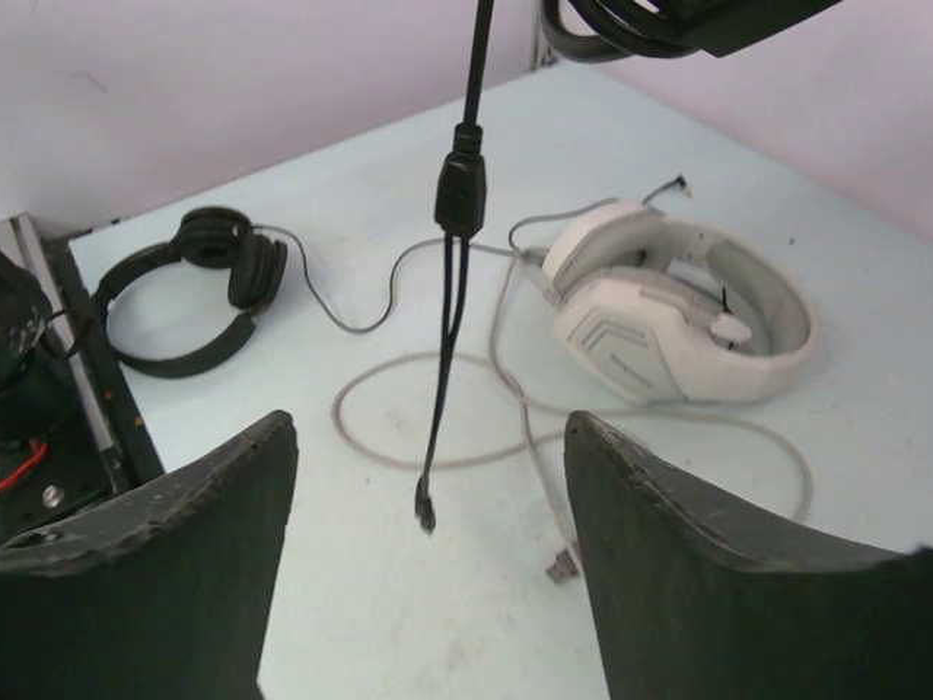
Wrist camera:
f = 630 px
1. The large white-grey over-ear headphones located at [655, 334] width? In cm, please. Digits only.
20.0
2. Okay, the large white-grey over-ear headphones located at [655, 334] versus the small black headphones located at [217, 244]: which one's closer to the camera?
large white-grey over-ear headphones
